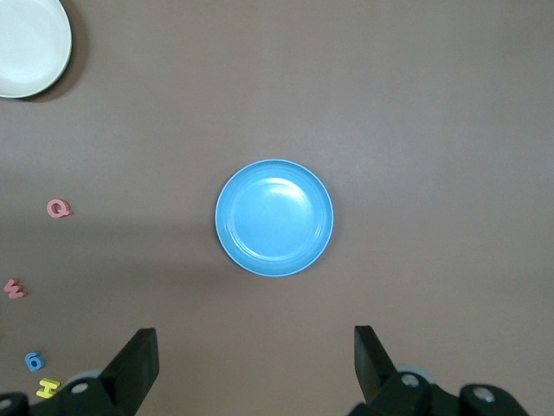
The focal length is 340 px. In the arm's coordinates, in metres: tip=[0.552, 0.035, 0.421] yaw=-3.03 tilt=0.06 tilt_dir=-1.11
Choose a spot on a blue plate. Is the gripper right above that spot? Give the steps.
Blue plate: pixel (273, 208)
Going straight down, the gripper lands at: (275, 229)
Gap right in the picture ≈ -0.002 m
Gap up in the picture ≈ 0.036 m
Picture right, in the arm's axes = (cos(yaw), sin(yaw)) = (cos(-3.03), sin(-3.03)) = (-0.994, -0.111)
Picture up, in the arm's axes = (-sin(yaw), cos(yaw)) = (0.111, -0.994)
Move = gap right × picture right + gap up × picture up = -0.002 × (-0.994, -0.111) + 0.036 × (0.111, -0.994) = (0.006, -0.036) m
New position = tip + move = (0.552, 0.035) + (0.006, -0.036) = (0.558, -0.001) m
Distance to move = √(0.006² + (-0.036)²) = 0.036 m
Lined up (within 0.02 m)? 0.036 ≥ 0.02, so no
